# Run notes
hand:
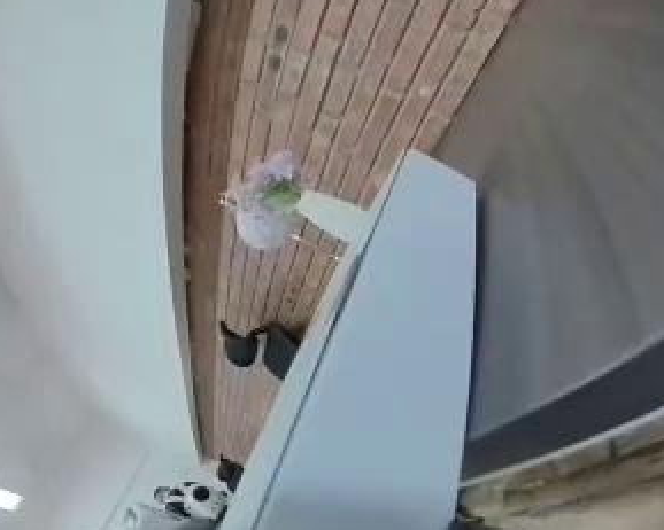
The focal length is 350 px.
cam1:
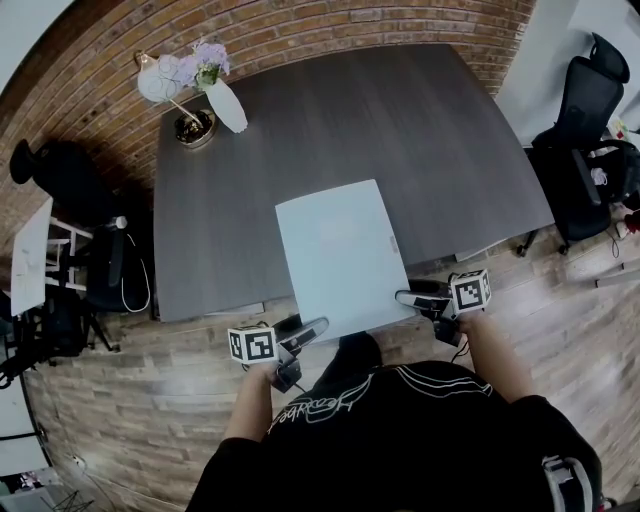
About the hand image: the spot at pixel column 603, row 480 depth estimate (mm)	649
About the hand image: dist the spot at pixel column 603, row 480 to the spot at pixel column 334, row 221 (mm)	938
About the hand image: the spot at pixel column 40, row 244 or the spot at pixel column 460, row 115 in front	spot at pixel column 460, row 115
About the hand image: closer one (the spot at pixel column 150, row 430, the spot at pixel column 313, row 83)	spot at pixel column 313, row 83
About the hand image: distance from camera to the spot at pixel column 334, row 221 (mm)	734
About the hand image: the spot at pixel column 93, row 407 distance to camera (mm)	3817
